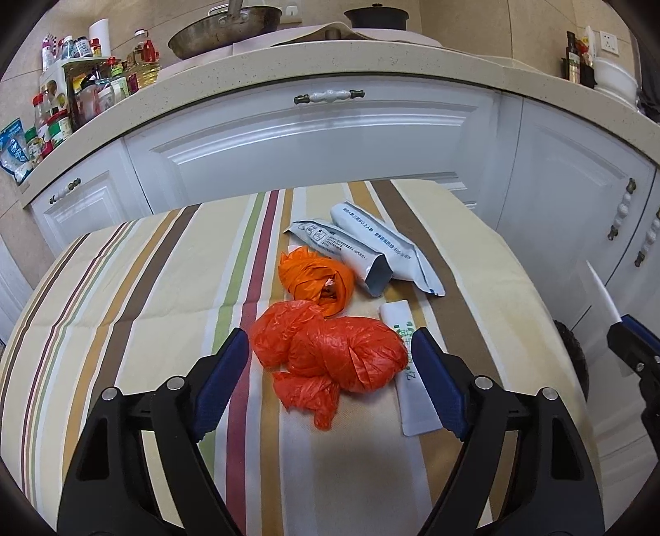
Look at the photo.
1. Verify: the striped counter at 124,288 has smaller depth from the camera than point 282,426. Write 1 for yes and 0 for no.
0
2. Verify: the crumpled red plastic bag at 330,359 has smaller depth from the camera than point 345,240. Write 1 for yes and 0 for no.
1
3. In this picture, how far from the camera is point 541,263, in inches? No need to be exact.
roughly 17 in
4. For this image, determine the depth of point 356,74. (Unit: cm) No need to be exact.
roughly 34 cm
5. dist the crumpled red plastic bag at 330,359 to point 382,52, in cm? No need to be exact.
roughly 45 cm
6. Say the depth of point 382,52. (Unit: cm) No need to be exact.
roughly 31 cm
